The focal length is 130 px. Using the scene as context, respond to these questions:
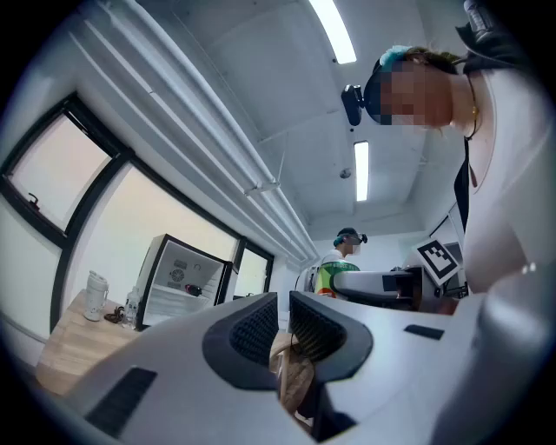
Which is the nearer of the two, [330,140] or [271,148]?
[330,140]

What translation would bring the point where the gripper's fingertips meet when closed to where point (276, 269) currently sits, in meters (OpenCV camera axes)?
(-0.055, 0.830, 2.326)

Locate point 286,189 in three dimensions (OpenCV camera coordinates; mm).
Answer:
(146, -721, 2643)

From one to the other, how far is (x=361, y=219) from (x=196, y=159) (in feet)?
12.24

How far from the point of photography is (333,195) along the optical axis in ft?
9.84

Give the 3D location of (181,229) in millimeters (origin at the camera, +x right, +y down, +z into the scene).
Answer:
(-1022, 53, 1182)

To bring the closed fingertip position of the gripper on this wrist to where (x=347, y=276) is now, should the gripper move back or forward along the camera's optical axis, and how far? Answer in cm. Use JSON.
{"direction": "forward", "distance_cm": 2.6}

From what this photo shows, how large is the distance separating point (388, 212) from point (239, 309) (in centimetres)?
411.5

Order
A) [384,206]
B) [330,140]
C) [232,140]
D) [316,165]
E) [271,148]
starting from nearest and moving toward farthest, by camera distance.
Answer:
[232,140] < [330,140] < [271,148] < [316,165] < [384,206]

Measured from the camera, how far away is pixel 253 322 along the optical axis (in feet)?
0.23

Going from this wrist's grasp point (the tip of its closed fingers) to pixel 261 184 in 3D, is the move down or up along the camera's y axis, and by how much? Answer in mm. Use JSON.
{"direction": "up", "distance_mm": 450}

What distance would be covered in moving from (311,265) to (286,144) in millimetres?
2762

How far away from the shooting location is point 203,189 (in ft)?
3.67

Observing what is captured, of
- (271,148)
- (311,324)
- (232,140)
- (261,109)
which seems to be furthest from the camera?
(271,148)

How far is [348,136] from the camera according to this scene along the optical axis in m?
1.78

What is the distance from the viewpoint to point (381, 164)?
204.4cm

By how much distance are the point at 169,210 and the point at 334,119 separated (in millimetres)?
2465

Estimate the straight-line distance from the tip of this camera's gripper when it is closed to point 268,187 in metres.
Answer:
1.19

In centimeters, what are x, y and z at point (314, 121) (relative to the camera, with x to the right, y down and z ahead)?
(53.6, -154.3, 163.4)

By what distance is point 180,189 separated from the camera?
1.12m

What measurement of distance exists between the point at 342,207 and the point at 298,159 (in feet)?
6.03

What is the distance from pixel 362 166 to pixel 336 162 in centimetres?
65.1

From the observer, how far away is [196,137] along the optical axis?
82.2 cm

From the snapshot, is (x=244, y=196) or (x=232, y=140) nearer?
(x=232, y=140)

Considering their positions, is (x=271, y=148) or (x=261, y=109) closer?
(x=261, y=109)

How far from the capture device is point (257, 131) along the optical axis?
1870 mm

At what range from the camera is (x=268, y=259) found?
2.43 metres
